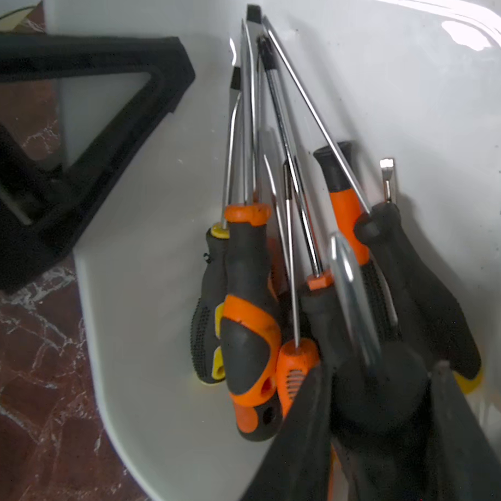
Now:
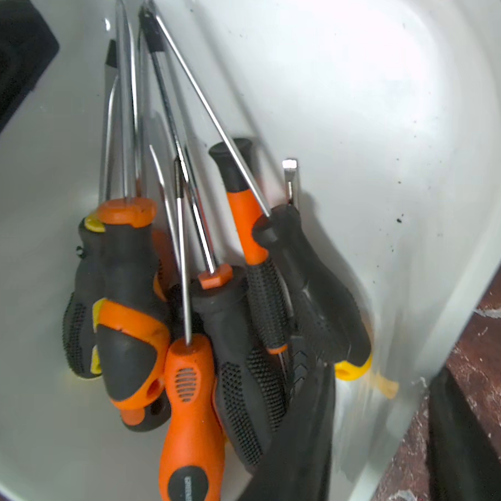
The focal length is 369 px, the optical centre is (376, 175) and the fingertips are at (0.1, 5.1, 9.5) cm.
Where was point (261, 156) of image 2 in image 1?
[361, 160]
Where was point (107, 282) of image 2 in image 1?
[229, 277]
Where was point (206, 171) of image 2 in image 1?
[312, 178]
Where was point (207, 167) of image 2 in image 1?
[313, 173]
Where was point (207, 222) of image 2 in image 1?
[313, 227]
